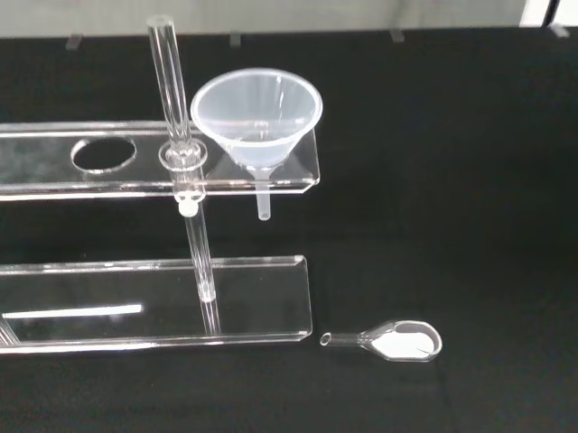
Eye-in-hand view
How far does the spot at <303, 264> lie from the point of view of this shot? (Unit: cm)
The depth of the spot at <303, 264> is 57.1 cm.
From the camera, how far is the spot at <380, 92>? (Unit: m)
The camera is separated from the spot at <380, 92> by 0.807 m.
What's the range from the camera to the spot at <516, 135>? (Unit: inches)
The camera is separated from the spot at <516, 135> by 29.0 in.
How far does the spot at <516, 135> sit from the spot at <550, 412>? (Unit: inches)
From the spot at <550, 412> to the spot at <516, 135> it is 15.5 in.
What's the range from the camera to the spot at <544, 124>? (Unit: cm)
The spot at <544, 124> has a depth from the camera of 75.4 cm.
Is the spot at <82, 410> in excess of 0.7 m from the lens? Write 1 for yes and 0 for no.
0
